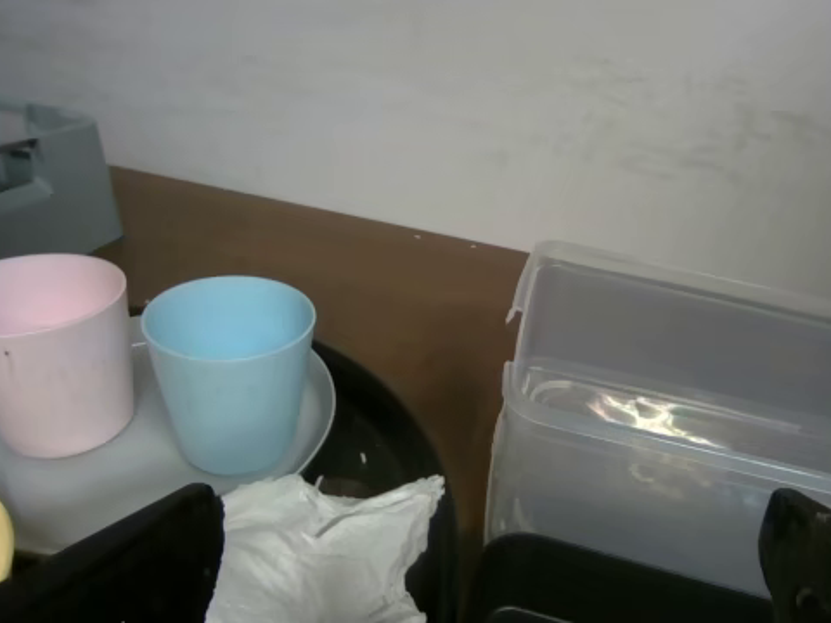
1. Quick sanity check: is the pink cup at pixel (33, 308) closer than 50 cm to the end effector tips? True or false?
true
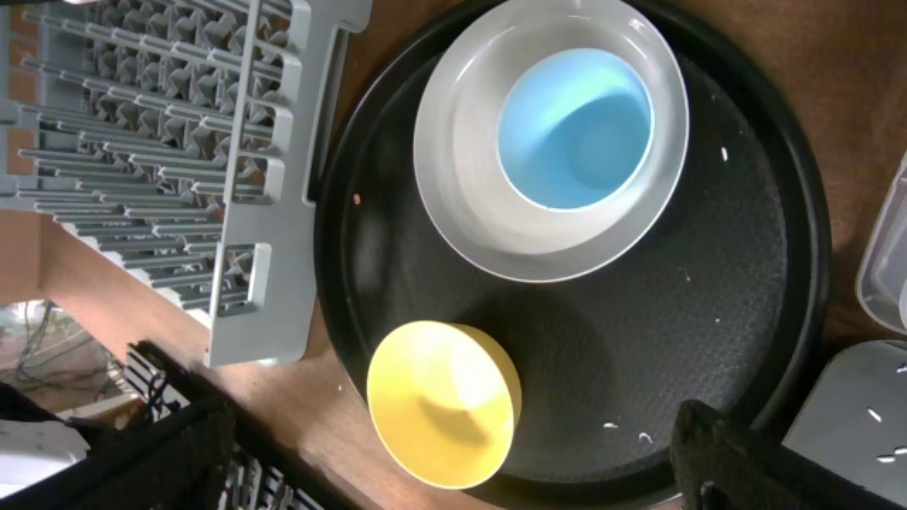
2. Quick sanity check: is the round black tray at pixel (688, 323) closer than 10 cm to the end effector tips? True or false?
false
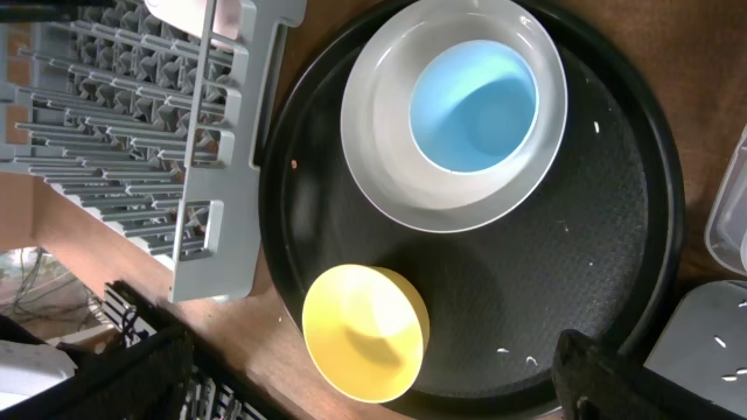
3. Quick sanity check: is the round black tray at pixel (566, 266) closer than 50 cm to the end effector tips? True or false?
true
